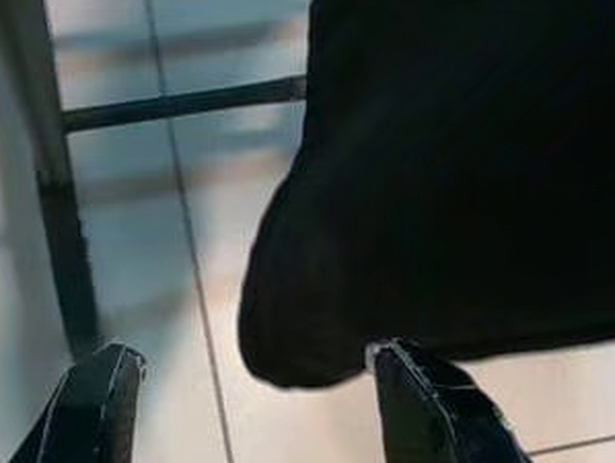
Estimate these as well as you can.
what is the distance from camera to the surface at x=169, y=62 minus the distance to the surface at x=437, y=402
Give it in inches. Return JSON.
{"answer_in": 23.3}
what is the distance from camera to the surface at x=124, y=297 minus the distance to the surface at x=420, y=381
Give it in inches. Return JSON.
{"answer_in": 21.0}
Roughly how far is the surface at x=124, y=297 from the surface at x=169, y=62 in the actual scene in inches? Return JSON.
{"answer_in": 7.8}
What distance separates the surface at x=202, y=400 from the surface at x=437, y=402 in inches? Return JSON.
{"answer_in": 21.8}
Using depth, how far is the surface at x=190, y=455 from the surface at x=420, y=381 in inches? Return JSON.
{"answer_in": 21.5}
How far back from the lens is the surface at x=202, y=400 in inches? Return JSON.
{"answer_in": 24.7}
